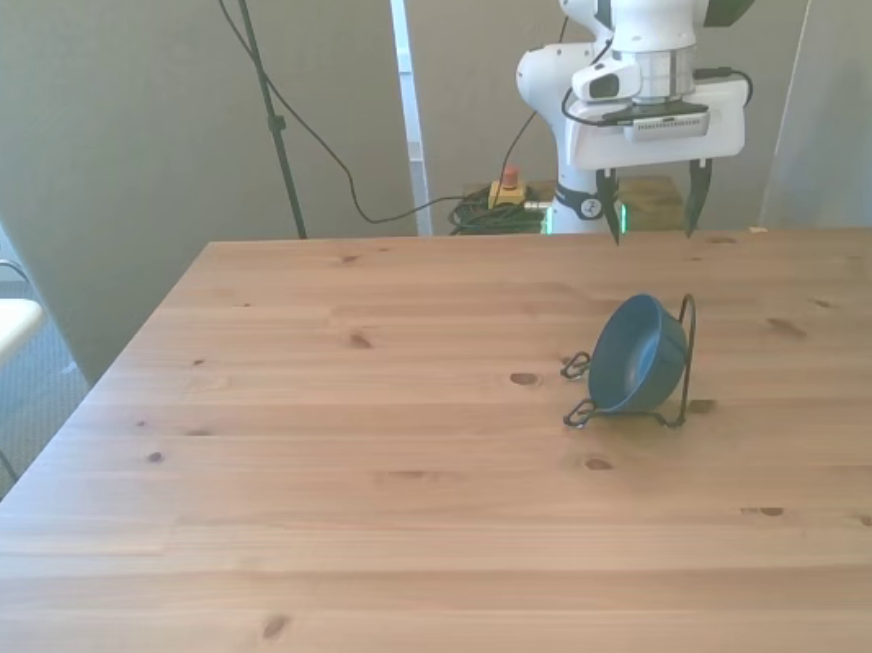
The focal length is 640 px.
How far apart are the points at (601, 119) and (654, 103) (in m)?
0.057
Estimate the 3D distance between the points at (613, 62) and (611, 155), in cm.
9.8
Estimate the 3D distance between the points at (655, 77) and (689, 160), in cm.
11.9
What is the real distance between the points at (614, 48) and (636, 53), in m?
0.024
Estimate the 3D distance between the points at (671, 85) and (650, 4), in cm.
8.2
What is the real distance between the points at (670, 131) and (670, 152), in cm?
2.4
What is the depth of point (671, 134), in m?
0.700
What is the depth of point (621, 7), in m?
0.635
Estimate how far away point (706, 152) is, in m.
0.709
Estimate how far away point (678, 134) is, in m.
0.700
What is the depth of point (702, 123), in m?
0.694
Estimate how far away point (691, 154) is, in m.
0.710
